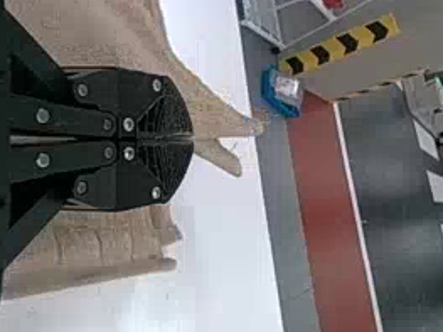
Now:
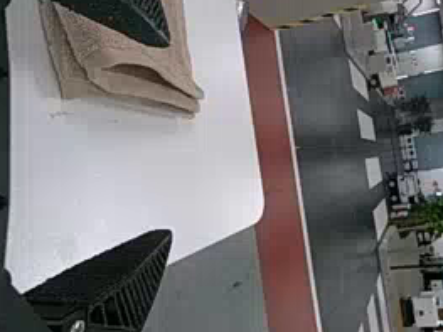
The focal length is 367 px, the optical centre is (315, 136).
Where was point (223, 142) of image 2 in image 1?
[223, 324]
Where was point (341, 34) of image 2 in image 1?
[403, 96]
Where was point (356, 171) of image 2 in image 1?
[431, 239]
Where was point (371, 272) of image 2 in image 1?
out of view
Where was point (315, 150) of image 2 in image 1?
[382, 221]
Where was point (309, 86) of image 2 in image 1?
[372, 154]
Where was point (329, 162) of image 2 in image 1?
[400, 233]
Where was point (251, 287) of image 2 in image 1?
out of view
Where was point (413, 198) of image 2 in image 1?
out of view
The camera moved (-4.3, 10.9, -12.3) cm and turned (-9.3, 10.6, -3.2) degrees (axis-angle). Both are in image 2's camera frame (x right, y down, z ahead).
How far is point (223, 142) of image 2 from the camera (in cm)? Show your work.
In image 1: (223, 324)
Lens distortion: small
Without the rotation = (223, 324) rotated by (9.3, -10.6, 3.2) degrees = (146, 256)
Shift in y = 256 - 142 = 114 px
Pixels from centre = 256 - 136 = 120 px
Depth = (focal length · move down - pixels from centre · move ahead) / shift = (367 · 10.9 - 120 · (-12.3)) / 114 = (4000.3 - (-1476)) / 114 = 5476.3 / 114 = 48.0 cm
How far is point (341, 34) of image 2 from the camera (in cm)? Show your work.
In image 1: (403, 96)
Lens distortion: small
Without the rotation = (403, 96) rotated by (9.3, -10.6, 3.2) degrees = (339, 39)
Shift in y = 39 - 34 = 5 px, too small to triangulate
Depth ≈ 649.7 cm
